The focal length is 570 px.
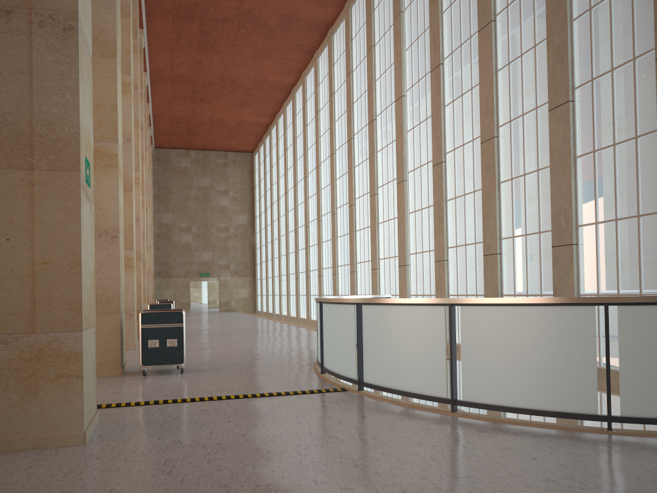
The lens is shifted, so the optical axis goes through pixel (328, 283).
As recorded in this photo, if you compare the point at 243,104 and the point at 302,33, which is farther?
the point at 243,104

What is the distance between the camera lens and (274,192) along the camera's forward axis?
51.3m

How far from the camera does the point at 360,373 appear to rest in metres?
10.7

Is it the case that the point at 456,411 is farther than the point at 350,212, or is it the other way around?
the point at 350,212

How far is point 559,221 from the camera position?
1427 centimetres

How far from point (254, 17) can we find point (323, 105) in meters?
6.54

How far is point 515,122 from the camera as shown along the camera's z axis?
16.2 metres

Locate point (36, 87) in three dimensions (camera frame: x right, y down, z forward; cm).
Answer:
(-372, -250, 723)

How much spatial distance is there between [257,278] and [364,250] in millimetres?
34157

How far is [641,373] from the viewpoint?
729 cm

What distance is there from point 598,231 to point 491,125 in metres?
5.47

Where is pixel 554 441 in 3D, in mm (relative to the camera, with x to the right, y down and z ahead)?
(2777, 1947, 6991)

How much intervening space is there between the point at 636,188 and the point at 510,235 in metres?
4.69

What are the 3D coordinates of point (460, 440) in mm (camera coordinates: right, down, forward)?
(1664, 1972, 7167)

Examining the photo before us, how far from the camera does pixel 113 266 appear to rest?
1363cm

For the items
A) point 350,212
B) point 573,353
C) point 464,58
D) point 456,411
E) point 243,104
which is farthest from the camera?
point 243,104

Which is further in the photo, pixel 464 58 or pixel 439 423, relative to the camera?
pixel 464 58

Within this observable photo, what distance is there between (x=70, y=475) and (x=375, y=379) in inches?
218

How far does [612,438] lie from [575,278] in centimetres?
743

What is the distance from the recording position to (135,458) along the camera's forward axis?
262 inches

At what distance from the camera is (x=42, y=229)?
23.7 ft

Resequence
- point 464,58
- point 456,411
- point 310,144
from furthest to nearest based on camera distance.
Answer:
point 310,144
point 464,58
point 456,411

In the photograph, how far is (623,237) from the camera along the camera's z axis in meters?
12.5
